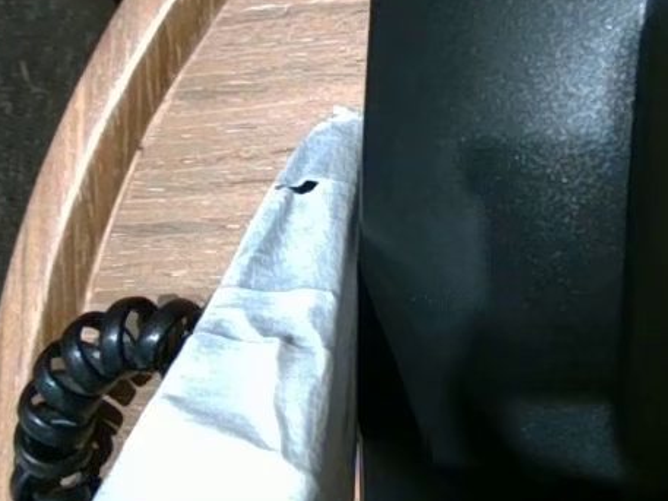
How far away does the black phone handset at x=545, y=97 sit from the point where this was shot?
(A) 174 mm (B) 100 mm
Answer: B
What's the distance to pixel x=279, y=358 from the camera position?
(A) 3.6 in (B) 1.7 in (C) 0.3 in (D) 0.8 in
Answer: A
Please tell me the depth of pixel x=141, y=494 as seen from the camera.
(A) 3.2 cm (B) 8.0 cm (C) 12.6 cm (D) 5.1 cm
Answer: B
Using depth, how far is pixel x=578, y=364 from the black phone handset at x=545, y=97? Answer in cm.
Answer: 2.9 cm.
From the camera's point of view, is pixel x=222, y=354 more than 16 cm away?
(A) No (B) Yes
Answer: A
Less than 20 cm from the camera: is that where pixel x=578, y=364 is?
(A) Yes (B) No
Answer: A
